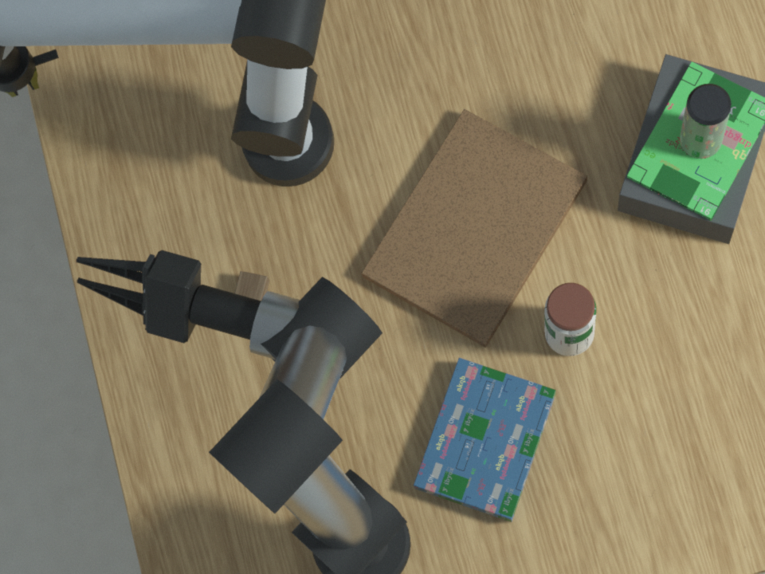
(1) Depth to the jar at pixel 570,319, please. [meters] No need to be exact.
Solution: 2.3
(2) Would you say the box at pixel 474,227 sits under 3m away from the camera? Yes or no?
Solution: yes
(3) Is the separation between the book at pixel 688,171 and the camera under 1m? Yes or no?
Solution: no
